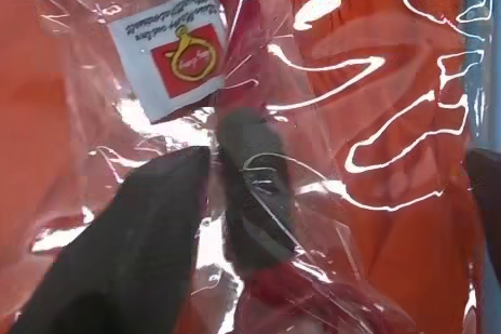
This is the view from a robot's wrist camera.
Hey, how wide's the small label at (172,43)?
Probably around 3.0 cm.

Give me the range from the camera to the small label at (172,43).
Looks like 12.3 cm.

